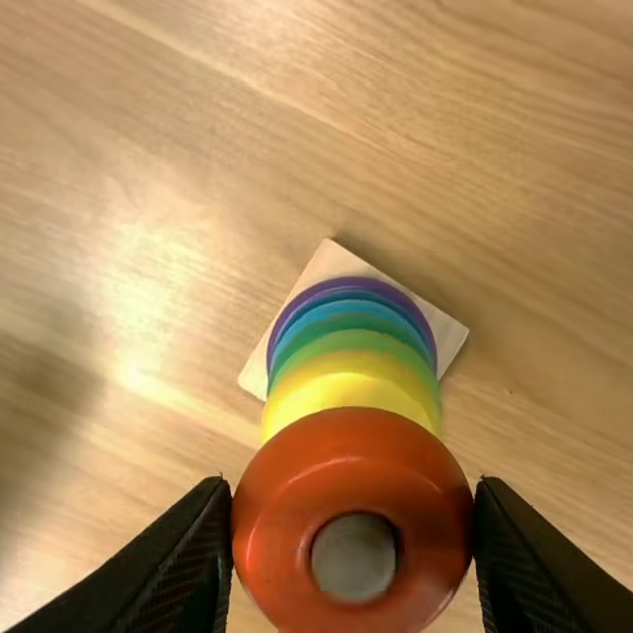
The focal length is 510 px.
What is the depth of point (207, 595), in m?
0.081
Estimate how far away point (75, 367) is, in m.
0.269
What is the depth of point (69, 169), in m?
0.254
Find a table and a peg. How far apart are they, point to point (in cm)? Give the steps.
Table: at (599, 198), depth ≈ 25.7 cm
Peg: at (354, 559), depth ≈ 8.3 cm
Difference in the image plane ≈ 15.9 cm
Depth difference = 25.7 - 8.3 = 17.4 cm
Total distance = √(difference in the image plane² + depth difference²) = √(15.9² + 17.4²) = 23.6 cm
